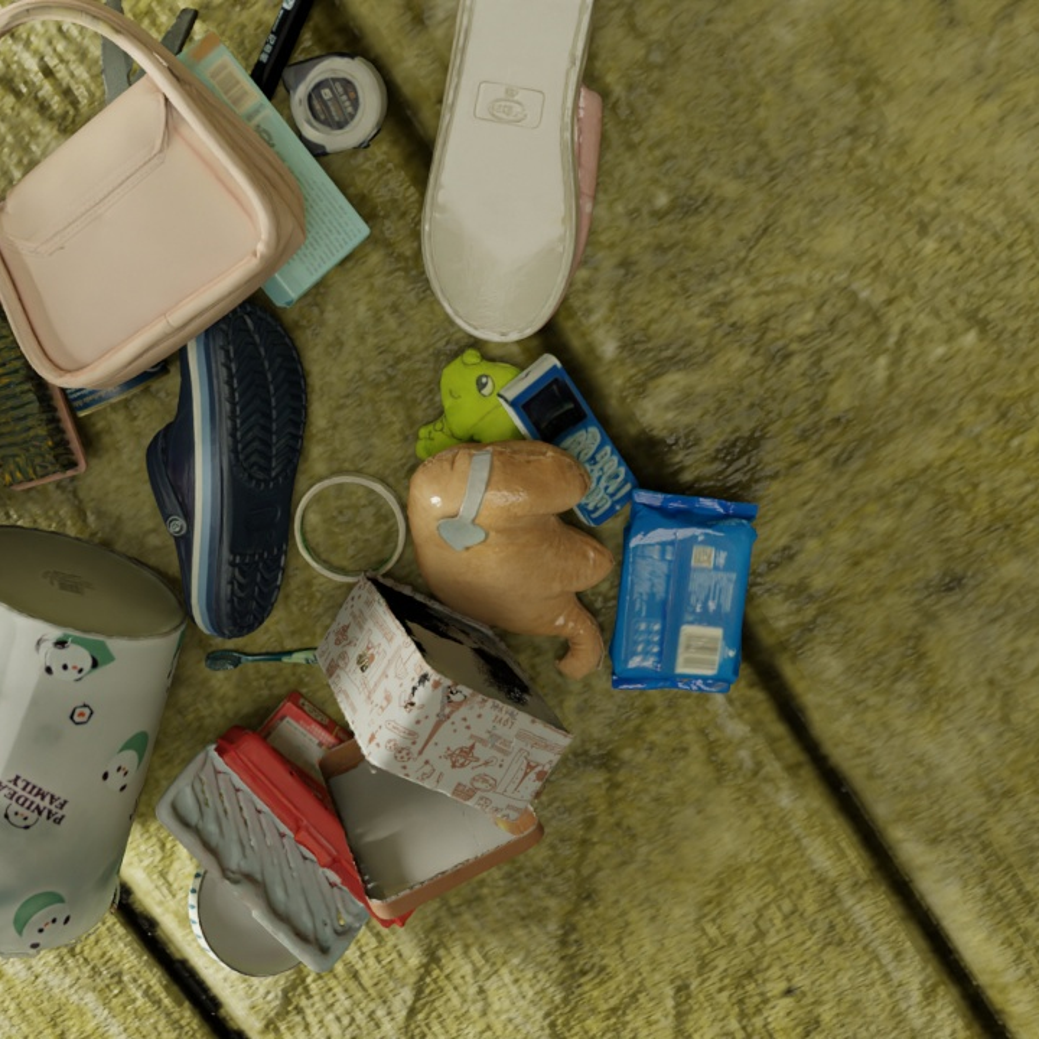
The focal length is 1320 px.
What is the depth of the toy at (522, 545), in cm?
96.0
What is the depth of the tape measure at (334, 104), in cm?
90.0
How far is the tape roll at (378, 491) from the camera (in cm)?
100.8
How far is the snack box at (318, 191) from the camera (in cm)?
89.6
